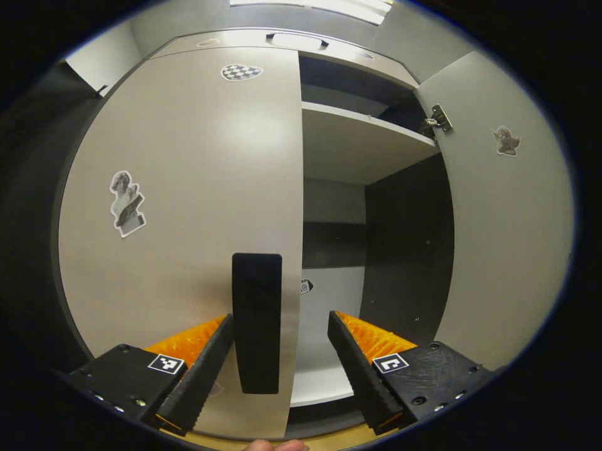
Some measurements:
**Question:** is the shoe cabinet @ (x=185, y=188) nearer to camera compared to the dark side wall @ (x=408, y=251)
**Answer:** yes

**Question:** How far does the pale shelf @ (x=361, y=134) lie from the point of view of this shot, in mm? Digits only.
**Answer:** 239

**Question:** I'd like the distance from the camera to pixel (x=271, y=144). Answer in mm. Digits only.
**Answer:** 145

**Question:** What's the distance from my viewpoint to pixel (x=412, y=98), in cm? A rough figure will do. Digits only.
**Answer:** 25

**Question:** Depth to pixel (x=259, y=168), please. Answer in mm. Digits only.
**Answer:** 142

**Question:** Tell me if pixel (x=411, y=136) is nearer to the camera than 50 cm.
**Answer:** yes

